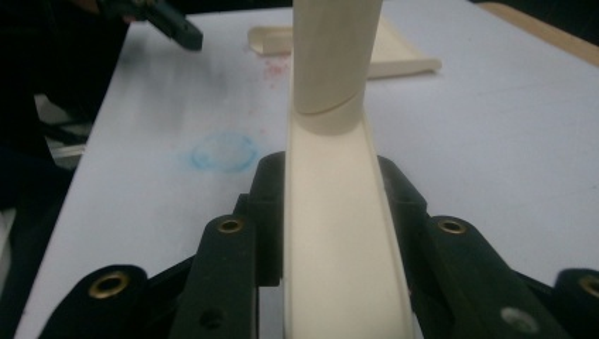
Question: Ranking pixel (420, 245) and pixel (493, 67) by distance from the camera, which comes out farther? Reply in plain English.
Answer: Of pixel (420, 245) and pixel (493, 67), the more remote from the camera is pixel (493, 67).

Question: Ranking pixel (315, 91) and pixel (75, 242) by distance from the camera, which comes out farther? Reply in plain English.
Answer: Of pixel (315, 91) and pixel (75, 242), the more remote from the camera is pixel (75, 242).

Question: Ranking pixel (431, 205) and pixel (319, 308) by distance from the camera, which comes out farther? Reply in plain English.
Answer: Of pixel (431, 205) and pixel (319, 308), the more remote from the camera is pixel (431, 205).

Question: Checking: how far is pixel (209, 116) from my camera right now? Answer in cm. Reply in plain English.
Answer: The z-distance from the camera to pixel (209, 116) is 26cm.

